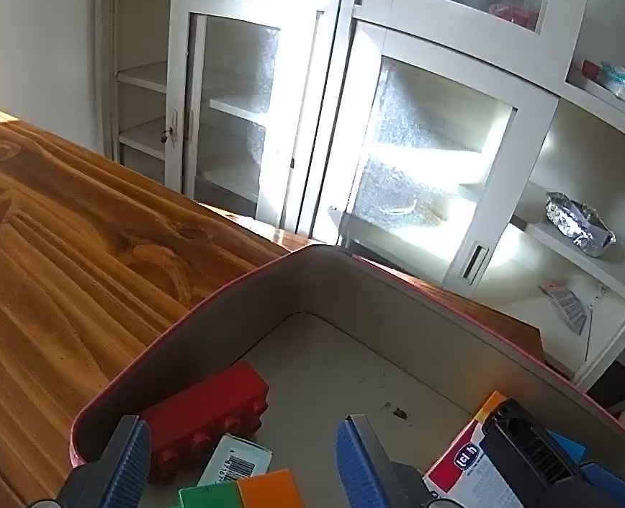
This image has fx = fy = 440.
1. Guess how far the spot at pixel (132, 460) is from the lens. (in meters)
0.089 m
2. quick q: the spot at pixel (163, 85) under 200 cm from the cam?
yep
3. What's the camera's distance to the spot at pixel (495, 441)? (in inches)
6.5 in
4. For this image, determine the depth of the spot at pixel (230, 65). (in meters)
1.093 m
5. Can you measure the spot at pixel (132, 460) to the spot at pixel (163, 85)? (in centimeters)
137.7 cm
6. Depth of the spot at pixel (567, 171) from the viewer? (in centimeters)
102.9 cm
